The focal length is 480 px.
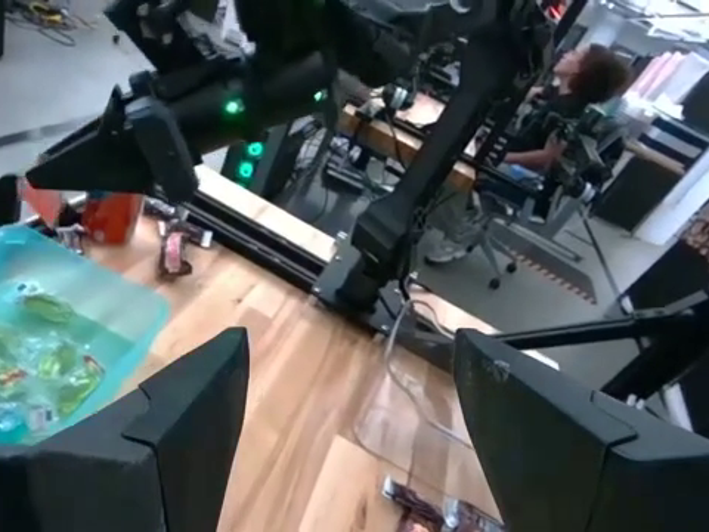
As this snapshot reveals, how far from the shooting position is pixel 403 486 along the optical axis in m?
0.496

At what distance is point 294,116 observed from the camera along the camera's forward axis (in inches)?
13.06

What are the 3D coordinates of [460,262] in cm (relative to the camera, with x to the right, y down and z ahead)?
(68.1, -2.4, 320.3)

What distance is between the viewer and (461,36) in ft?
1.386

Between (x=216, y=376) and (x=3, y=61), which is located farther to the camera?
(x=3, y=61)

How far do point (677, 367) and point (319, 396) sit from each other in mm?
438

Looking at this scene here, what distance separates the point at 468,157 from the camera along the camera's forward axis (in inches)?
67.54

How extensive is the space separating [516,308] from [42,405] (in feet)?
9.590

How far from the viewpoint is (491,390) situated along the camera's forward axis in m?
0.091

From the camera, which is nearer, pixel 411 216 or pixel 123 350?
pixel 123 350

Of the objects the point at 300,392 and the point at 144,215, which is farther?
the point at 144,215

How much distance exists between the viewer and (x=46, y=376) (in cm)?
40.0

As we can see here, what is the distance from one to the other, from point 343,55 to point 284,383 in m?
0.359

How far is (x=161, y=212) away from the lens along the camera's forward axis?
0.671 m

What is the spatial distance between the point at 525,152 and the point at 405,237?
1486 millimetres

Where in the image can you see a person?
[576,89]

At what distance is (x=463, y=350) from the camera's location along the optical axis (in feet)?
0.339

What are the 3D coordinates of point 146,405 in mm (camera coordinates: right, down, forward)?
(-30, 20, 66)
